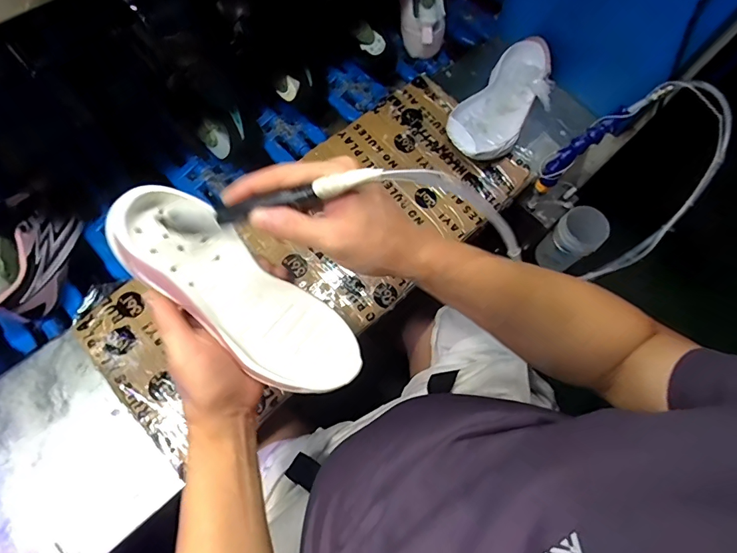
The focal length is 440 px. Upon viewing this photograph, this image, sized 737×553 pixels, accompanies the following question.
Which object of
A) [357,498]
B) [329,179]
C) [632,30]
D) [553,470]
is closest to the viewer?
[553,470]

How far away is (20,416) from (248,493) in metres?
0.32

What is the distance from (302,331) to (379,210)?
15.5 cm

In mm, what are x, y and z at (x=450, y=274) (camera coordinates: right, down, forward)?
(61, -2, 325)

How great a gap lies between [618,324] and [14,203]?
65.4cm

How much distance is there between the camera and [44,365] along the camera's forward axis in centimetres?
50.5

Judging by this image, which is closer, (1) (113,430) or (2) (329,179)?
(2) (329,179)

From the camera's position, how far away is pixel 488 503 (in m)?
0.24

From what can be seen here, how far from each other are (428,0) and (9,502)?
0.86 metres

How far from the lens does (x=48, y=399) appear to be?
1.620ft

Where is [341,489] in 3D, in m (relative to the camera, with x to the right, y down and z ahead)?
(-0.022, 0.179, 0.365)

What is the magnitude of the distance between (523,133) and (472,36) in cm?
24.4

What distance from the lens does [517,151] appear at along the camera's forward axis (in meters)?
0.66

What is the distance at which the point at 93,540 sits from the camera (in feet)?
1.48

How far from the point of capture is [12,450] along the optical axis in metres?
0.47

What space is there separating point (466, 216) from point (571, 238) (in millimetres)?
207

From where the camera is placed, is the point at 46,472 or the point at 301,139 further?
the point at 301,139

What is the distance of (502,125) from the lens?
2.163 feet

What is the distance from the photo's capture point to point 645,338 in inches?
13.90

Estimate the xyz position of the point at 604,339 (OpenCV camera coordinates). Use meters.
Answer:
(0.190, 0.051, 0.352)

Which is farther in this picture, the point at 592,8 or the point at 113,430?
the point at 592,8

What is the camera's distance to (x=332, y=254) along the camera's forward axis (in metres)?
0.30

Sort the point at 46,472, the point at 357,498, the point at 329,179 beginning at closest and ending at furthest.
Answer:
the point at 329,179 < the point at 357,498 < the point at 46,472
